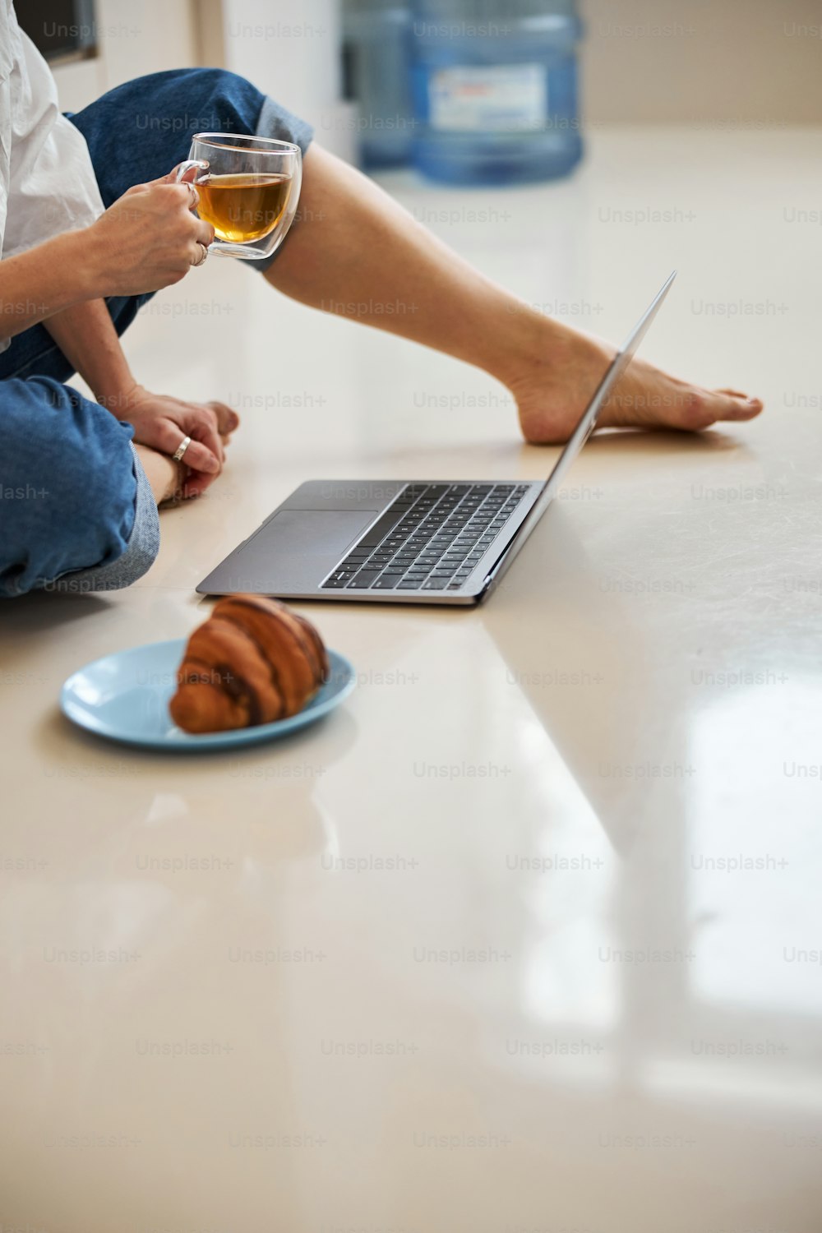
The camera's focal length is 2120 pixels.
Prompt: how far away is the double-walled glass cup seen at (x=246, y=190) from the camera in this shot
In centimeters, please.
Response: Close to 131.1 centimeters.

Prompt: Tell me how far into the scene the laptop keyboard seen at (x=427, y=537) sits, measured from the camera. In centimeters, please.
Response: It's 154.7 centimeters away.

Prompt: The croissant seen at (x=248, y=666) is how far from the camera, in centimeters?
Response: The croissant seen at (x=248, y=666) sits about 123.0 centimeters away.

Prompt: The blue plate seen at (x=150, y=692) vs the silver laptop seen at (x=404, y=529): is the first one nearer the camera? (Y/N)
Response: Y

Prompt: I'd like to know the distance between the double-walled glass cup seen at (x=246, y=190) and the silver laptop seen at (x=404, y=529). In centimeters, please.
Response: It comes to 33.8 centimeters.

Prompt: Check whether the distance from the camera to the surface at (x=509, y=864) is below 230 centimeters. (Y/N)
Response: Y

